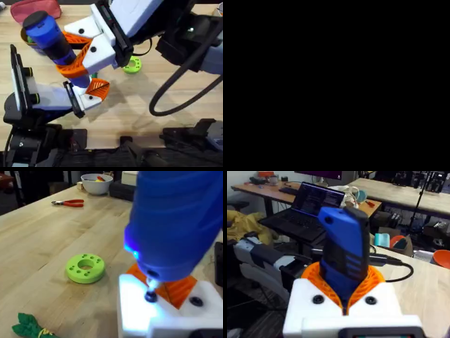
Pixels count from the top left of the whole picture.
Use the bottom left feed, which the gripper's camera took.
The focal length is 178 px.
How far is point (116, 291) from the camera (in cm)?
37.6
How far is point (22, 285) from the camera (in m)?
0.376
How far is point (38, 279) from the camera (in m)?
0.391
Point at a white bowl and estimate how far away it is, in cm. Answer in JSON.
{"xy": [96, 183], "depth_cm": 79.9}
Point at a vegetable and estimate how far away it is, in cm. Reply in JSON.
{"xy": [34, 328], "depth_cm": 28.3}
